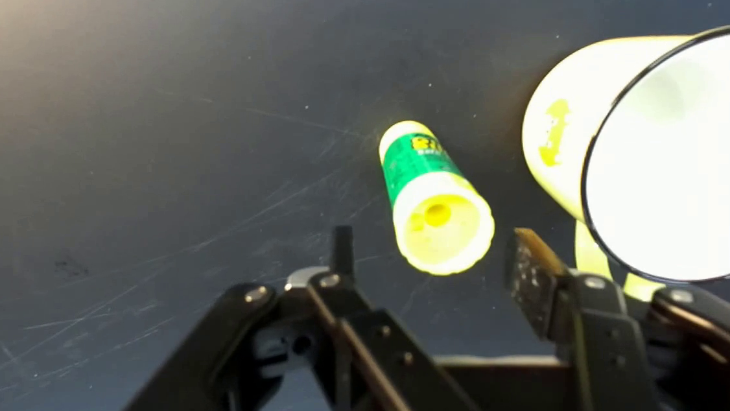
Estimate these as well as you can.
<question>Report the depth value at the spot at pixel (616, 19).
[A] 0.424 meters
[B] 0.238 meters
[C] 0.134 meters</question>
<answer>B</answer>
<question>Determine the distance from the flat black table near (125, 162) to the spot at pixel (702, 220).
[A] 0.181 meters
[B] 0.281 meters
[C] 0.075 meters
[D] 0.116 meters</question>
<answer>B</answer>
<question>Measure the straight-line distance from the spot at pixel (319, 13) to the spot at pixel (233, 211).
[A] 0.229 meters
[B] 0.030 meters
[C] 0.059 meters
[D] 0.116 meters</question>
<answer>D</answer>
<question>How far is the flat black table near (125, 162) from where the picture was taken?
[A] 0.511 meters
[B] 1.020 meters
[C] 0.256 meters
[D] 2.033 meters</question>
<answer>C</answer>
